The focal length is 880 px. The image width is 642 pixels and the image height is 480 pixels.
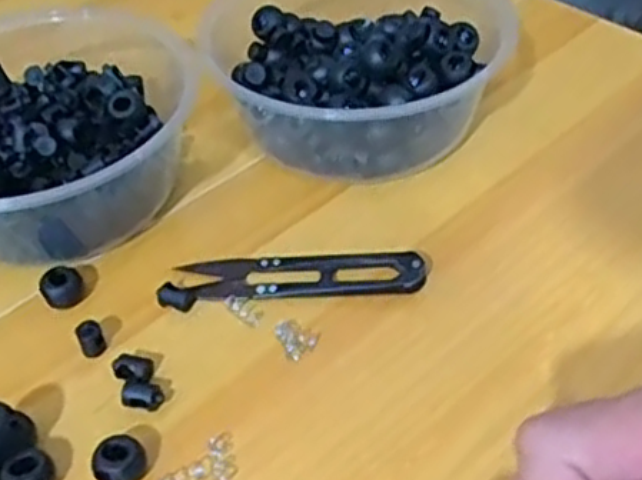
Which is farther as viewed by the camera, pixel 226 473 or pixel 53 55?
pixel 53 55

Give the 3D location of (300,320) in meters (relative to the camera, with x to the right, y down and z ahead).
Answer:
(-0.008, 0.031, 0.343)

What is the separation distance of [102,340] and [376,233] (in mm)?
122

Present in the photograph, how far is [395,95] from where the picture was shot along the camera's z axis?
38.4cm

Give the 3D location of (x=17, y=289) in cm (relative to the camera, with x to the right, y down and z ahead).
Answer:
(-12.4, 2.0, 36.0)

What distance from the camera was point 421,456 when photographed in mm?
298

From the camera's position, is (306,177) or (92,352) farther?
(306,177)

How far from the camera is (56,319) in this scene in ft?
1.145

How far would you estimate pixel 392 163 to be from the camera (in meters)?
0.390

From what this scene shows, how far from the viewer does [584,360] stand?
32.5cm

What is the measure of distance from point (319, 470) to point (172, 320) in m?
0.088

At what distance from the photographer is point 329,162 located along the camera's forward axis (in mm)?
390

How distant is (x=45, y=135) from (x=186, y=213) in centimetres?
7.2

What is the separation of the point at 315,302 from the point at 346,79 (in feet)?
0.344

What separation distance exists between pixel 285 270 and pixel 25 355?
10.6 centimetres

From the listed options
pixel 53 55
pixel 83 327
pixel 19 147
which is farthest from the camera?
pixel 53 55

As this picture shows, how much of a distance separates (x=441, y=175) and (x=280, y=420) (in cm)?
14.3

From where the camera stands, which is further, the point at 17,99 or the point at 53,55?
the point at 53,55

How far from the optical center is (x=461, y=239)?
0.368 metres

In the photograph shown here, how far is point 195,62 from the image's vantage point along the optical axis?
1.258 ft

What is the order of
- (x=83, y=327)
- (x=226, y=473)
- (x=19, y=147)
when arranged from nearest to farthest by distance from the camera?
1. (x=226, y=473)
2. (x=83, y=327)
3. (x=19, y=147)

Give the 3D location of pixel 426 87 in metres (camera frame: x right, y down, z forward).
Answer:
(0.047, -0.067, 0.389)

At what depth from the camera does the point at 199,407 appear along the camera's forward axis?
12.48 inches
